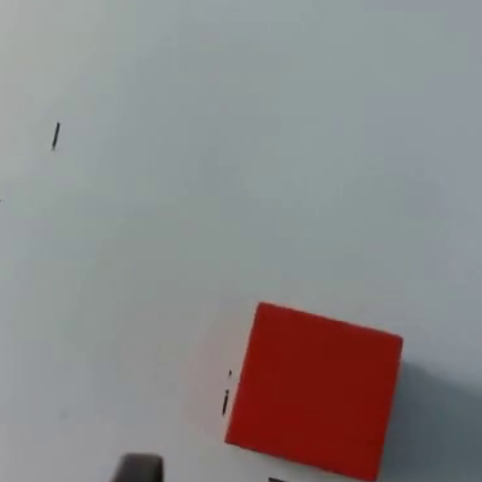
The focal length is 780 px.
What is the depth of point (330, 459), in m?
0.25
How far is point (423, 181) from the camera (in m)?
0.32
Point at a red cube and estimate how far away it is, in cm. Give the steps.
Position in the image: (316, 388)
Edges: (243, 373), (389, 409)
Size in the image = √((389 - 243)² + (409 - 373)²) = 150 px
Actual size ≈ 4.8 cm
Distance = focal length × actual size / size in the image = 780 × 4.8 / 150 = 25.0 cm
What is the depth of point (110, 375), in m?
0.32
